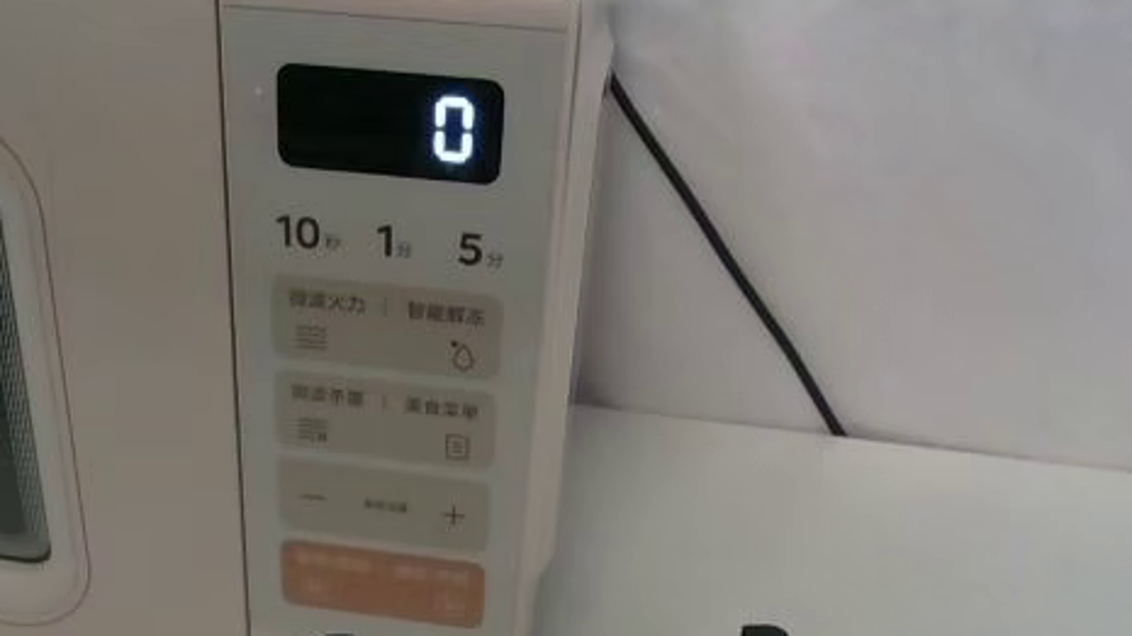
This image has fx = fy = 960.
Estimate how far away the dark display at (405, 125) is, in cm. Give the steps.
True size: about 5.3 cm
Edges: (277, 115), (501, 133)
Size in the image = sqrt((501 - 277)^2 + (133 - 115)^2) = 225 px
Distance = focal length * true size / size in the image = 960 * 5.3 / 225 = 22.6 cm
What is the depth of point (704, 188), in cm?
52.5
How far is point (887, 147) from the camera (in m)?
0.497
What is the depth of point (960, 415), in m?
0.556
